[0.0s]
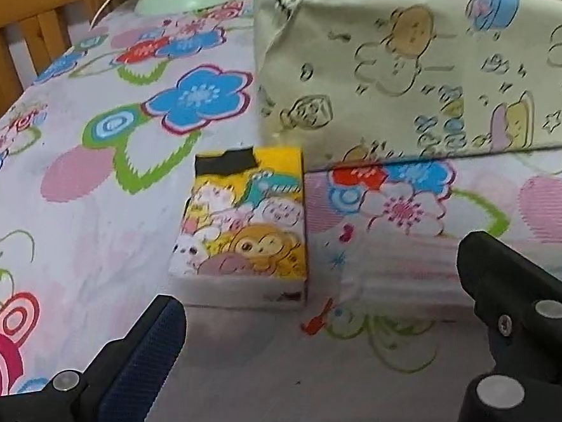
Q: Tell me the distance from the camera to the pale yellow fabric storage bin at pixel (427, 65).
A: about 16.6 cm
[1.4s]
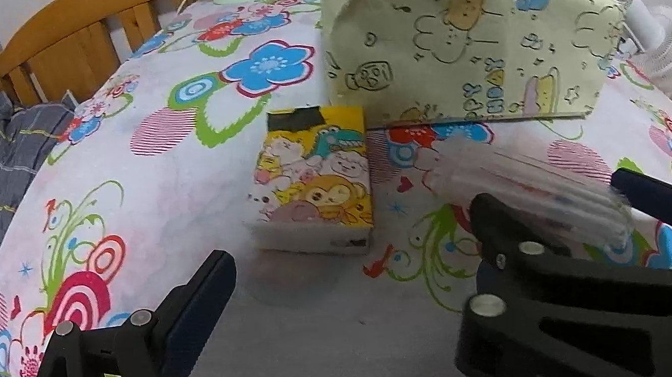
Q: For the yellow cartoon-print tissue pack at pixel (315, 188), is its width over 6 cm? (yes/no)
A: no
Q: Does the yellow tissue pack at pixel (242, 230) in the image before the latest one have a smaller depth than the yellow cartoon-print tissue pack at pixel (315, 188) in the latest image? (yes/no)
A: no
